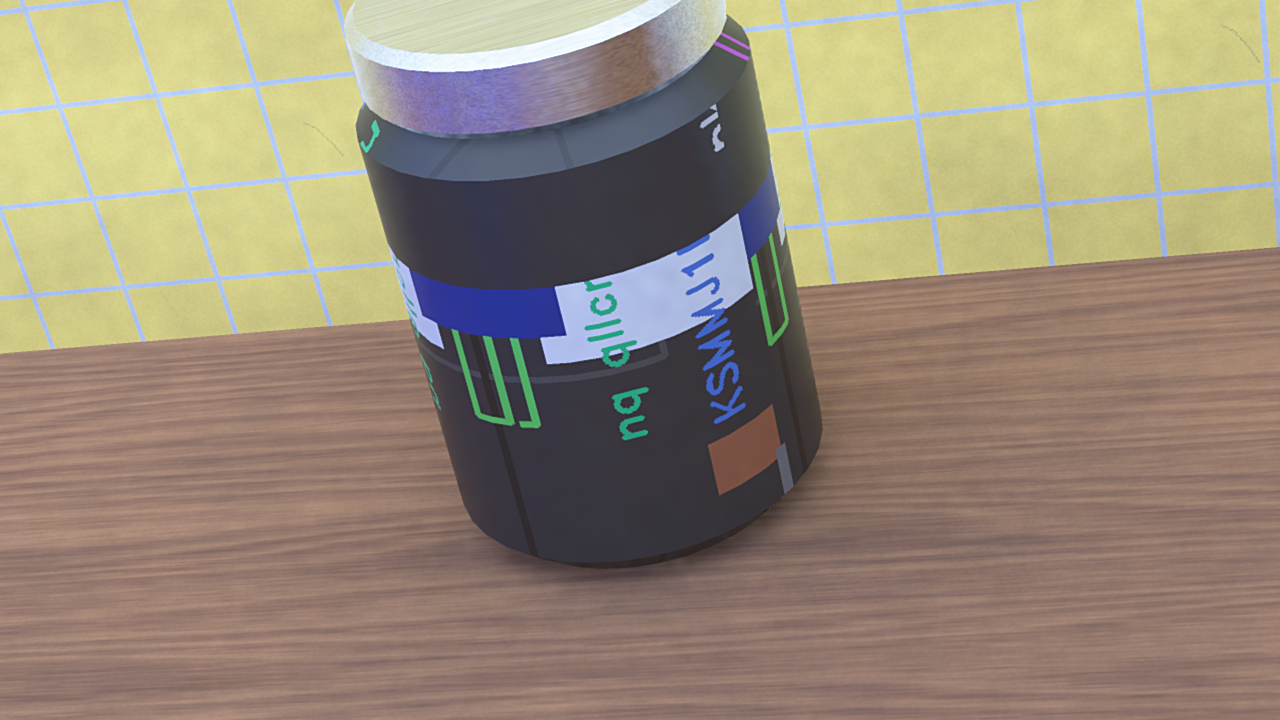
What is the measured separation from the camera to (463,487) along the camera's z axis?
43.8cm

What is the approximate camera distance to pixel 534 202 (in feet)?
1.268

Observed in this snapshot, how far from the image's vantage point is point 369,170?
1.338 feet

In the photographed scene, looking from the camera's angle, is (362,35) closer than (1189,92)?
Yes

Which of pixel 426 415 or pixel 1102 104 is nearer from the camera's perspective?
pixel 426 415

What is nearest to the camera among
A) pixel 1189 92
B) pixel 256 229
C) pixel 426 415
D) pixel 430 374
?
pixel 430 374

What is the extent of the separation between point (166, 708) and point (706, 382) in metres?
0.110

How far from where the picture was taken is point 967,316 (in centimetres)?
48.0

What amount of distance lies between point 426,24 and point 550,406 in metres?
0.067

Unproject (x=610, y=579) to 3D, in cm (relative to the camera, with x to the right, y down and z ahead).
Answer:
(-0.5, 3.9, 42.9)

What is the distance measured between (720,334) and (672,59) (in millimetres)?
49

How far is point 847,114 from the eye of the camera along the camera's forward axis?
0.630 metres

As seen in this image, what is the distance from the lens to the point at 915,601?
40.7 centimetres

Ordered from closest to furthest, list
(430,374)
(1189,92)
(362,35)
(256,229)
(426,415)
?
(362,35) < (430,374) < (426,415) < (1189,92) < (256,229)

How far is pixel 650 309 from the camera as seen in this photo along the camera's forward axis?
399 mm

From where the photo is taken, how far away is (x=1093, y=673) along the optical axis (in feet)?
1.253

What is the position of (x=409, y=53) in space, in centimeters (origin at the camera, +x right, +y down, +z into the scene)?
(-3.6, -4.8, 38.5)

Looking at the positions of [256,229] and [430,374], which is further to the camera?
[256,229]

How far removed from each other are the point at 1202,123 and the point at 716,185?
0.254m

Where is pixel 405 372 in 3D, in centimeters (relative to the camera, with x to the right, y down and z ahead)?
(-4.9, 0.3, 50.6)

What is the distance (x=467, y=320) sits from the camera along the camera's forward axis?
1.327 feet

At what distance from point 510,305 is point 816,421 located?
0.231 feet

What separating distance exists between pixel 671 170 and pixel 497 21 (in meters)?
0.036
